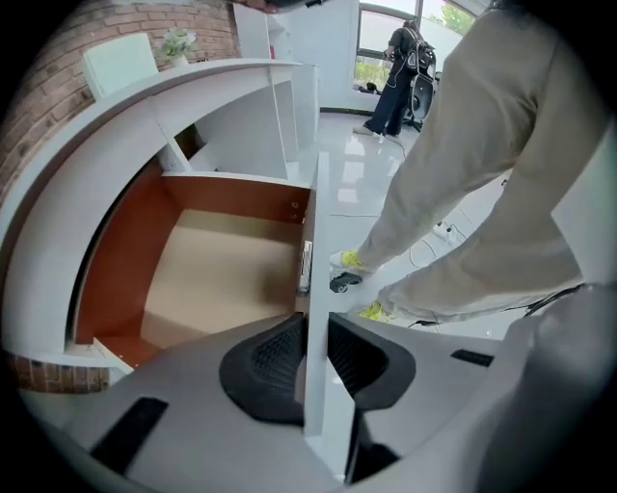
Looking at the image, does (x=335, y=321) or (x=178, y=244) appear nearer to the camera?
(x=335, y=321)

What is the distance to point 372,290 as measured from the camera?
2.440ft

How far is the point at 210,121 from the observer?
0.46m

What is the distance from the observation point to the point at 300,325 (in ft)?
0.32

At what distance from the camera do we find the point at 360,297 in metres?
0.72

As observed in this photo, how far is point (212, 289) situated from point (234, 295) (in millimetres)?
43

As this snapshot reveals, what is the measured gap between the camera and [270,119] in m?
0.51

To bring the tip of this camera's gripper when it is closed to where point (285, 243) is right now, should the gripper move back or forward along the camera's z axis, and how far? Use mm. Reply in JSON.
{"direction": "forward", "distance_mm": 153}

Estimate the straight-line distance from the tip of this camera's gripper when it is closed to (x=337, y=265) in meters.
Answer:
0.64

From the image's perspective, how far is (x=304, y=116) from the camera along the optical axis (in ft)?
3.75

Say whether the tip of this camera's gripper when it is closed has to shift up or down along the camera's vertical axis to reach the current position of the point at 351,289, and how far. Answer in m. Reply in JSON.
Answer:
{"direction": "down", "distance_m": 0.193}

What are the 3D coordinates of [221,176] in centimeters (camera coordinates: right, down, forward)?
(-13.9, -10.4, 19.4)

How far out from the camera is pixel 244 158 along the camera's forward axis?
2.163 feet

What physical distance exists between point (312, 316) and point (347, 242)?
80.9 centimetres

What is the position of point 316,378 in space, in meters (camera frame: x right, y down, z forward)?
(0.004, 0.097, 0.081)

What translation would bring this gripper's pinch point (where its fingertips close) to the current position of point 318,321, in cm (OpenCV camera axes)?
(-0.2, 0.3, -1.3)

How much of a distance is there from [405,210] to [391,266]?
56.3 cm

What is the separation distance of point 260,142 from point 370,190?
90.3cm

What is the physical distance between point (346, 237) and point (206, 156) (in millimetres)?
893

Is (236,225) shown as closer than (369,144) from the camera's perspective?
Yes

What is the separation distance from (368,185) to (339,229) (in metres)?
0.56

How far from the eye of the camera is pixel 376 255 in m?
0.58

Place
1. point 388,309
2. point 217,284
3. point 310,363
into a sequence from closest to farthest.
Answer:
point 310,363 < point 217,284 < point 388,309

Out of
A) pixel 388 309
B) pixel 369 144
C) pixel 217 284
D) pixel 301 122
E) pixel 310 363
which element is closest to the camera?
pixel 310 363

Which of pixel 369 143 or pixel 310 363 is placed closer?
pixel 310 363

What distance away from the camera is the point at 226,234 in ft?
0.84

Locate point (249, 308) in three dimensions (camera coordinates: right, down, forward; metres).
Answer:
(-0.101, 0.108, 0.218)
